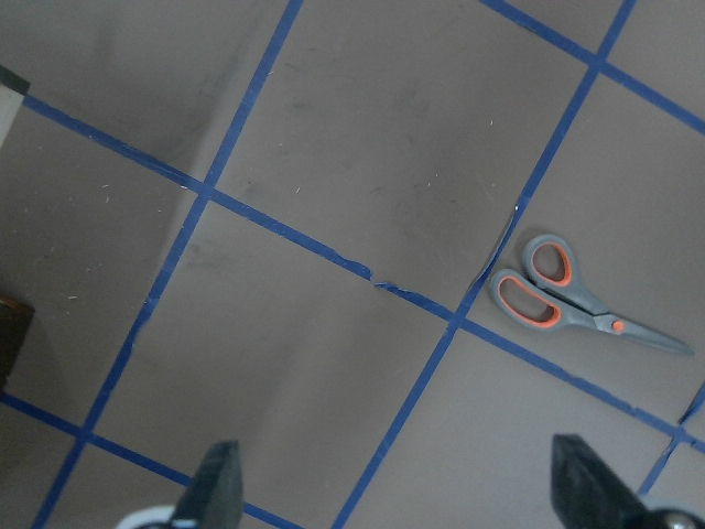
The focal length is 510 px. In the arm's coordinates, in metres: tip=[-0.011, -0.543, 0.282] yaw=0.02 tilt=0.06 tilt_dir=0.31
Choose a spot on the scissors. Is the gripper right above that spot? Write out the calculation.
Scissors: at (571, 303)
Where the gripper would land: (353, 306)
Offset right in the picture ≈ 0.187 m
Offset up in the picture ≈ -0.003 m
Picture right, in the arm's axes = (cos(yaw), sin(yaw)) = (cos(0.02), sin(0.02)) = (1.000, 0.020)
Picture up, in the arm's axes = (-sin(yaw), cos(yaw)) = (-0.020, 1.000)
Move = offset right × picture right + offset up × picture up = 0.187 × (1.000, 0.020) + (-0.003) × (-0.020, 1.000) = (0.187, 0.001) m
Goal = tip + move = (-0.011, -0.543) + (0.187, 0.001) = (0.176, -0.542) m
Distance to move = √(0.187² + 0.001²) = 0.187 m
Lined up (within 0.02 m)? 0.187 ≥ 0.02, so no
